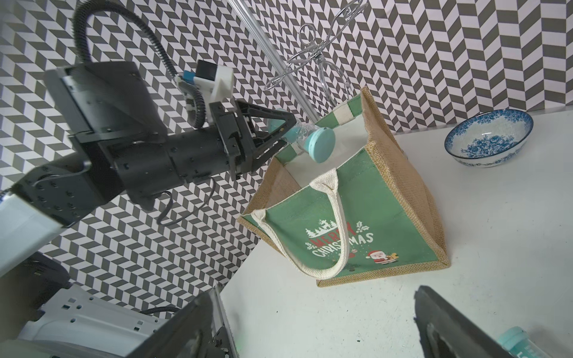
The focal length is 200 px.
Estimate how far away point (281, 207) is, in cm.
26.5
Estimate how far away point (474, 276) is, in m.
0.281
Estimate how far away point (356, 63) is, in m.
0.571
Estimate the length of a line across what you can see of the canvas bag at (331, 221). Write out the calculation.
True size ~ 23.9 cm
Opposite edges: (280, 252), (416, 171)
Size in pixels = sqrt((416 - 280)**2 + (252 - 171)**2) = 158 px
